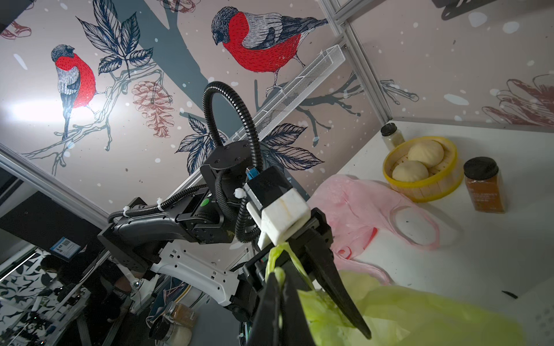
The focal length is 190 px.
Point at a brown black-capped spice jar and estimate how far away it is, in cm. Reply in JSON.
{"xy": [483, 179], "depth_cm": 33.9}
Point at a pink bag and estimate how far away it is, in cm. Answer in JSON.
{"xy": [358, 204], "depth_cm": 58.3}
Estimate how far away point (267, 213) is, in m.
0.148
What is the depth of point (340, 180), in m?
0.694
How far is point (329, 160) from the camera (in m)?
0.846
